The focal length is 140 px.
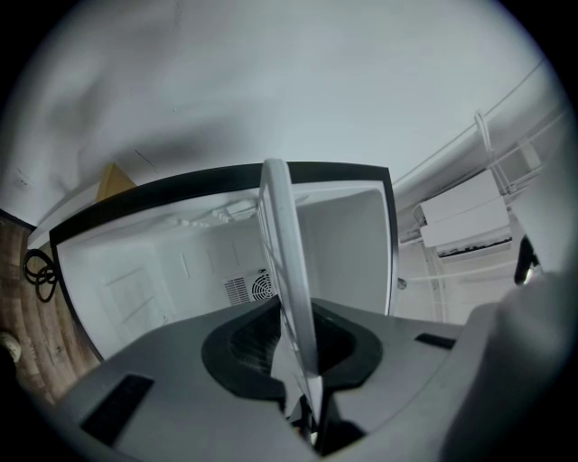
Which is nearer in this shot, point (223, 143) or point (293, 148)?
point (223, 143)

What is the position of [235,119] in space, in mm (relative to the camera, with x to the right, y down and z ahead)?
(-114, -235, 229)

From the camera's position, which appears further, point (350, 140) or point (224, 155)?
point (350, 140)

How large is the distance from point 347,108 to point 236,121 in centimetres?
27.1

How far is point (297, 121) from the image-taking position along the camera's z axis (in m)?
0.278

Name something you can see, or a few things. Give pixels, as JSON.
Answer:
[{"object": "vent grille", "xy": [248, 290]}, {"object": "pale wall", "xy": [272, 80]}]

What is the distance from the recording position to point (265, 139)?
1.015 feet

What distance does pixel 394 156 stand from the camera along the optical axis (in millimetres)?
525

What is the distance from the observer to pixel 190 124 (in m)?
0.198

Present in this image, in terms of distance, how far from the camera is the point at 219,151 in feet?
0.967

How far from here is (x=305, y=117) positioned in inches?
10.72

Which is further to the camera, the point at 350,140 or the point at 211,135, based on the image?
the point at 350,140

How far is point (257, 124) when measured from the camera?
25.9cm

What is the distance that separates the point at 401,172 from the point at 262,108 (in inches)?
38.56

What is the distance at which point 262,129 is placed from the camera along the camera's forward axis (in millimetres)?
277

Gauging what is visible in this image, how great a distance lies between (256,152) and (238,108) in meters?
0.137

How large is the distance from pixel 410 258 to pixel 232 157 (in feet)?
10.004

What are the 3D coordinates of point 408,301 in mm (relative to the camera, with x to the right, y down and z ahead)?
(2478, 1480, 2100)
